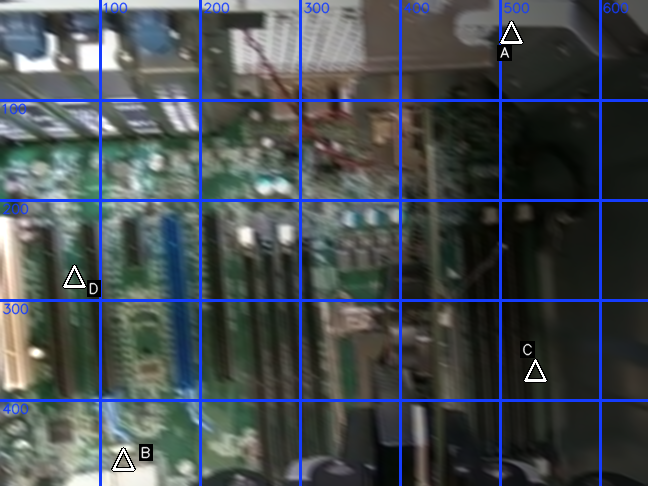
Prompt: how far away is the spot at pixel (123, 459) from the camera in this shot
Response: 12.3 in.

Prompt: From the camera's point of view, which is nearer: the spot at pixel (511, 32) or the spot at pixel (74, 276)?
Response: The spot at pixel (511, 32).

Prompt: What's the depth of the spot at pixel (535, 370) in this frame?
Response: 13.5 in.

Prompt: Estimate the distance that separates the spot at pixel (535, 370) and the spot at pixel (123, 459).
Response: 9.3 in.

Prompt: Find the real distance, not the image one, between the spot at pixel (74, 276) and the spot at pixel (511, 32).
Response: 9.5 in.

